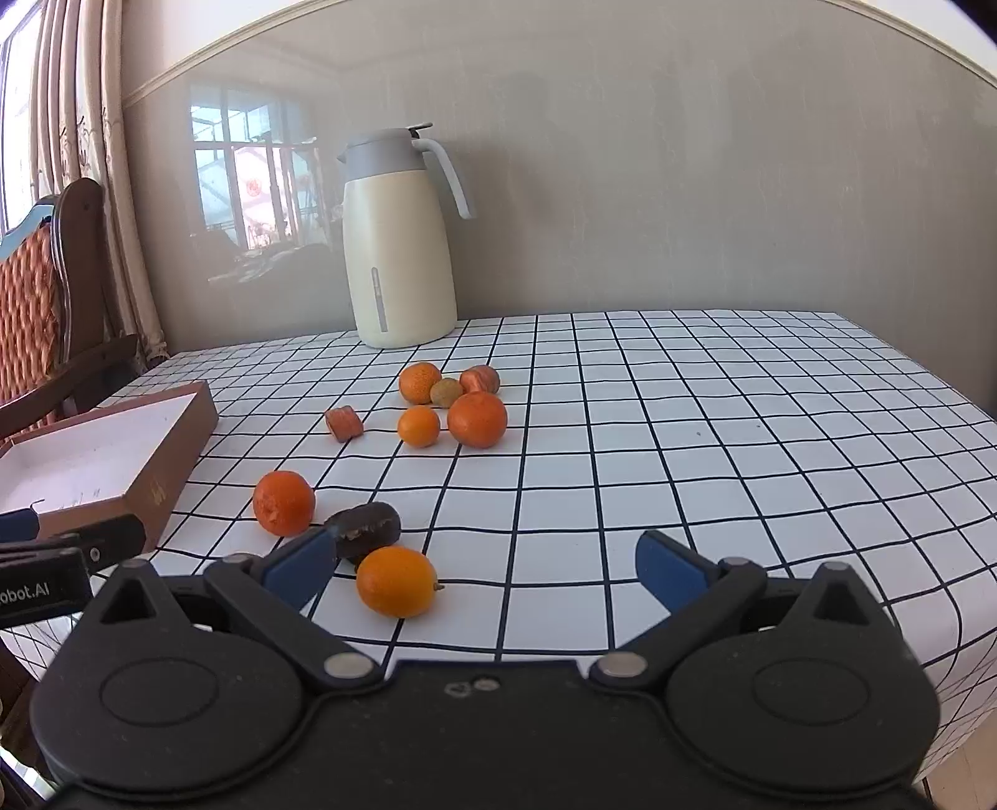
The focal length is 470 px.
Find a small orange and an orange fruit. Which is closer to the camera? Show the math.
Small orange: at (417, 381), depth ≈ 39.2 cm
Orange fruit: at (281, 496), depth ≈ 24.3 cm
Compare the depths: 24.3 < 39.2
Closer: orange fruit
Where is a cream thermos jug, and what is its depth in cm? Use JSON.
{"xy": [396, 248], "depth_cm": 50.0}
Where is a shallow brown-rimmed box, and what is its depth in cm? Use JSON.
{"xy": [98, 465], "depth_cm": 35.2}
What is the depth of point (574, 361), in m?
0.456
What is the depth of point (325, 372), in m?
0.507
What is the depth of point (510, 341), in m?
0.536
